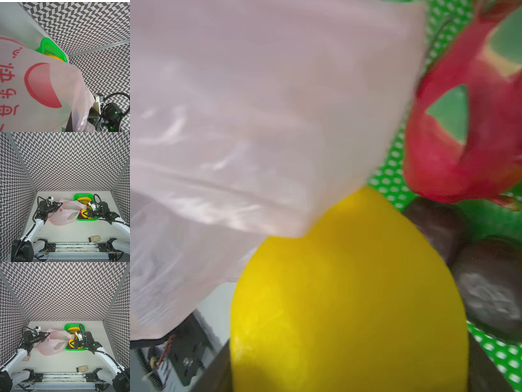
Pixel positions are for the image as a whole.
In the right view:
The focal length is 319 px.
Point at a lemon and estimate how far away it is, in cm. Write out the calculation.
Pixel: (349, 319)
Edges: (231, 316), (464, 316)
Span in the image = 464 - 231 = 233 px
Physical span ≈ 5.4 cm
Distance = focal length · physical span / span in the image = 319 · 5.4 / 233 = 7.4 cm
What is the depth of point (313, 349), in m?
0.067
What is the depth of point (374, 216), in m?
0.075
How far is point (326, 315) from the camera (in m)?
0.068
